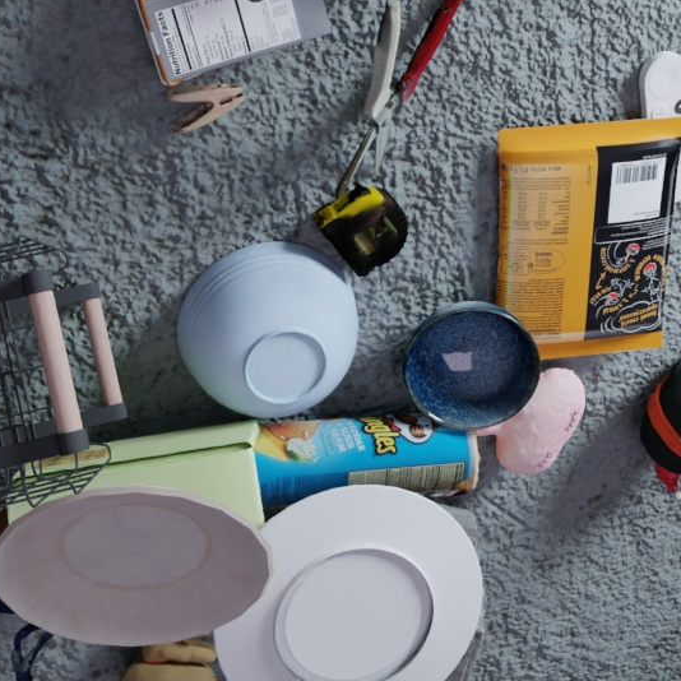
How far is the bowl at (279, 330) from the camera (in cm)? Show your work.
Edge pixels: (176, 330), (359, 330)
Actual size ≈ 14.5 cm
Size in pixels = 359 - 176 = 183 px
Focal length ≈ 1170 px
Depth = focal length · actual size / size in pixels = 1170 · 14.5 / 183 = 92.7 cm
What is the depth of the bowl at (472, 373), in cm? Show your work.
Edge pixels: (403, 367), (540, 367)
Actual size ≈ 11.7 cm
Size in pixels = 540 - 403 = 137 px
Depth = focal length · actual size / size in pixels = 1170 · 11.7 / 137 = 99.9 cm
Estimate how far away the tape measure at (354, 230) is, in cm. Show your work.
Edge pixels: (340, 196), (390, 260)
Actual size ≈ 6.5 cm
Size in pixels = √((390 - 340)² + (260 - 196)²) = 81 px
Depth = focal length · actual size / size in pixels = 1170 · 6.5 / 81 = 93.9 cm
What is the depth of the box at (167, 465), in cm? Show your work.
Edge pixels: (90, 481), (265, 519)
Actual size ≈ 13.5 cm
Size in pixels = √((265 - 90)² + (519 - 481)²) = 179 px
Depth = focal length · actual size / size in pixels = 1170 · 13.5 / 179 = 88.2 cm
